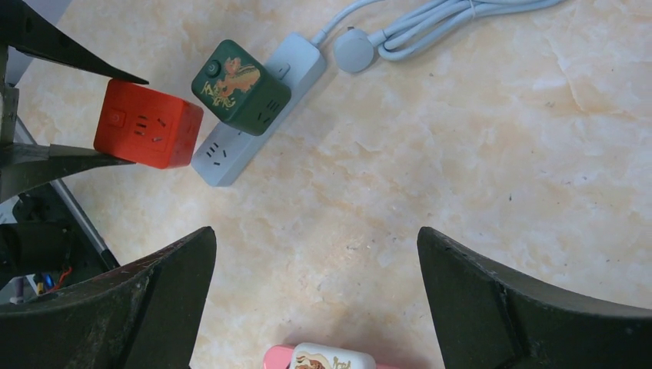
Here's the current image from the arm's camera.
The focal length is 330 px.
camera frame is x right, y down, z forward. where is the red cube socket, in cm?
(-13.8, -5.0, 25.9)

